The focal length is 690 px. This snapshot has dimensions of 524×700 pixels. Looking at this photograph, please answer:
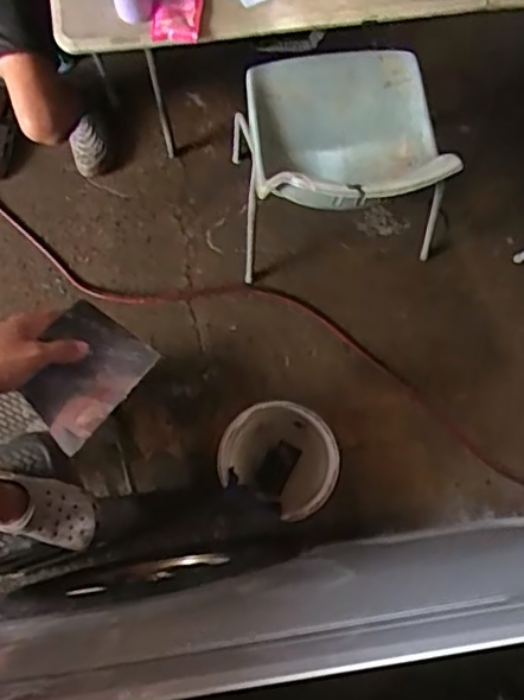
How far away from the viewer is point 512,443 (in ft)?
6.489

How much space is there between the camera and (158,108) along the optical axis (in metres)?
1.995

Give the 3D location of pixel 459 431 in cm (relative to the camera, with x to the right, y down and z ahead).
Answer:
(58.2, 23.9, 200.6)

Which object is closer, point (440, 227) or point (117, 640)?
point (117, 640)

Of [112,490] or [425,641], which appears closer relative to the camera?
[425,641]

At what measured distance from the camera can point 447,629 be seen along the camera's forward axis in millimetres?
759

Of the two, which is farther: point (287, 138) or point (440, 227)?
point (440, 227)

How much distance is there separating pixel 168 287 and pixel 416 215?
2.513 ft

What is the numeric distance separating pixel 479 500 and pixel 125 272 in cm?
124.5

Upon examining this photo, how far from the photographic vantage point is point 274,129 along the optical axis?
5.665ft

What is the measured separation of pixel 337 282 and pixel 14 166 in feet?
3.364

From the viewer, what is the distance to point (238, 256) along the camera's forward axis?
2.041m

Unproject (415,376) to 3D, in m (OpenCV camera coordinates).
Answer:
(0.453, 0.079, 2.016)

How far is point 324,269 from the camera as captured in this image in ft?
6.659

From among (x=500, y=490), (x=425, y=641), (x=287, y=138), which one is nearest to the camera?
(x=425, y=641)

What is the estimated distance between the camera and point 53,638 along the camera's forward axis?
3.823ft

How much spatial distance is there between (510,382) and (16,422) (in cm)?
137.3

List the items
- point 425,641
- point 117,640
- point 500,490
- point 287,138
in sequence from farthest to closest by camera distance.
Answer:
1. point 500,490
2. point 287,138
3. point 117,640
4. point 425,641

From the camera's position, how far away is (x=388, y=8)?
4.579 ft

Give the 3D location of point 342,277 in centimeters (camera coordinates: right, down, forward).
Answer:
(23.6, -21.4, 202.5)

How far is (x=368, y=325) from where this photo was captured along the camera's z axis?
201.1 cm

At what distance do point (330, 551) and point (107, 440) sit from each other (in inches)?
26.06

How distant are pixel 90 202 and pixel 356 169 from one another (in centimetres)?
85.7
